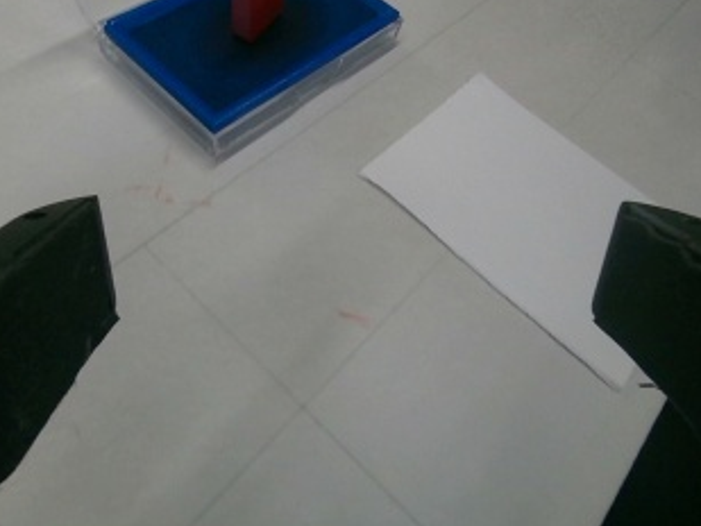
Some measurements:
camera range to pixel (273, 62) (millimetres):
237
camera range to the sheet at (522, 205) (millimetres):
247
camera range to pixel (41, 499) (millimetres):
152
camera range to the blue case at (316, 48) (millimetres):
247
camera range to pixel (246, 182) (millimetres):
221
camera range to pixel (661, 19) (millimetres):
349
